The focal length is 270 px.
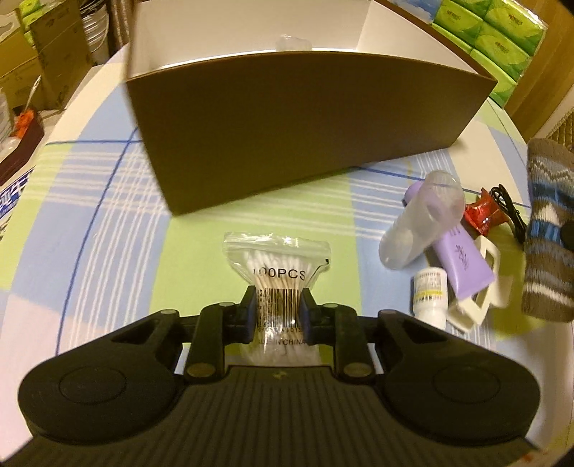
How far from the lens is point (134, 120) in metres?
0.109

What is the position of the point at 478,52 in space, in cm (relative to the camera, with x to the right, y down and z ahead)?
(43.7, -38.9, 36.9)

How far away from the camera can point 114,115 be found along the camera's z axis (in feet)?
0.786

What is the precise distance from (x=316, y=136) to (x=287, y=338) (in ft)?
0.432

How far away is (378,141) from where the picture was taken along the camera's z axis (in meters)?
0.214

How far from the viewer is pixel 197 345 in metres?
0.072

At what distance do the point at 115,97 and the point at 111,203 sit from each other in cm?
16.3

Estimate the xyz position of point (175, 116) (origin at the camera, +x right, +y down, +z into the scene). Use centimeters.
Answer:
(-5.2, -5.6, 11.7)

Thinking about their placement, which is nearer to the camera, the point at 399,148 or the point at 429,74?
the point at 429,74

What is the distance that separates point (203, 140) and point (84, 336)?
156 millimetres

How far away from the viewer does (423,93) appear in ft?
0.560

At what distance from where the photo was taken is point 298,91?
13.5cm

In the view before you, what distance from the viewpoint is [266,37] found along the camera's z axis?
1.002 ft

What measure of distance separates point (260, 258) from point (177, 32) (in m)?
0.301

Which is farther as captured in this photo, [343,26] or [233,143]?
[343,26]

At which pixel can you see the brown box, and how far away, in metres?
(305, 122), 0.160 metres

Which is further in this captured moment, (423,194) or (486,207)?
(486,207)

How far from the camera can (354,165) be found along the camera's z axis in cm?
23.5

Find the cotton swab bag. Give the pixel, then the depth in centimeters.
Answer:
(277, 268), 15.4 centimeters
